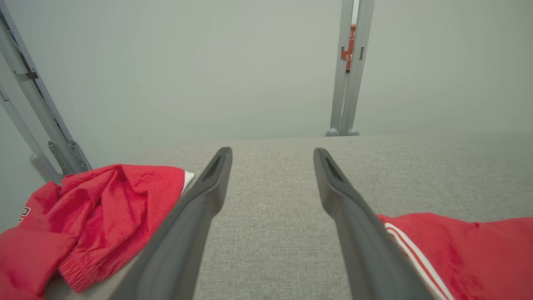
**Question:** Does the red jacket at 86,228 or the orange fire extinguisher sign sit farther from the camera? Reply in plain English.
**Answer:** I think the orange fire extinguisher sign.

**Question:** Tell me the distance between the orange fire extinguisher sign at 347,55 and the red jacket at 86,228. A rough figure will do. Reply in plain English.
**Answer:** It comes to 26 inches.

